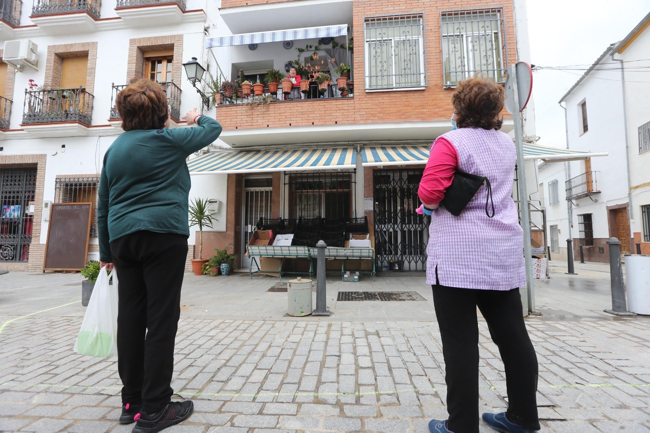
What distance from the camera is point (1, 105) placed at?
10656 mm

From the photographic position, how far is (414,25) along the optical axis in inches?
322

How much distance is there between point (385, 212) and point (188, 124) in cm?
740

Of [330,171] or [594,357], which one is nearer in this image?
[594,357]

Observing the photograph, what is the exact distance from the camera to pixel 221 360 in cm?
287

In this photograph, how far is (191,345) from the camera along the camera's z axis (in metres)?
3.29

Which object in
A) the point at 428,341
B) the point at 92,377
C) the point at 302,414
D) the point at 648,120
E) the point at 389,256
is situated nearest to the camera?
the point at 302,414

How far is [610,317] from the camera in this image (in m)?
4.17

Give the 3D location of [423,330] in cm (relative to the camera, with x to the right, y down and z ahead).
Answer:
(110, 129, 364)

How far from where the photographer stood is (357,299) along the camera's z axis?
5.45 meters

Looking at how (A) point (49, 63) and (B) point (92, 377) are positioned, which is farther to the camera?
(A) point (49, 63)

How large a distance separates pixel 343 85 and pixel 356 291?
197 inches

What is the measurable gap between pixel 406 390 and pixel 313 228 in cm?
648

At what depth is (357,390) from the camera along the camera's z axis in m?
2.28

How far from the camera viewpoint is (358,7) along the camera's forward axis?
26.8ft

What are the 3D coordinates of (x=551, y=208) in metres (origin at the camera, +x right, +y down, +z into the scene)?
(16.04, -0.53, 22.94)

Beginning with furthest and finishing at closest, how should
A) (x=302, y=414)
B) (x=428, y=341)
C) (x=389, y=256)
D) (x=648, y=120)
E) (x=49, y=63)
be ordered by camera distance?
1. (x=648, y=120)
2. (x=49, y=63)
3. (x=389, y=256)
4. (x=428, y=341)
5. (x=302, y=414)

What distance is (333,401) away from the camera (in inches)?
84.5

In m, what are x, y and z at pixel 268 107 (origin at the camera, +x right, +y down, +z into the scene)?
(-1.42, -2.75, 8.16)

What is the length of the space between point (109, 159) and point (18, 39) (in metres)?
14.0

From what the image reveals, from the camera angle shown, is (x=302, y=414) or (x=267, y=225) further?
(x=267, y=225)

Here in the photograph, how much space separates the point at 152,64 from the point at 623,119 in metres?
19.0

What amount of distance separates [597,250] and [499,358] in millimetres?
17873
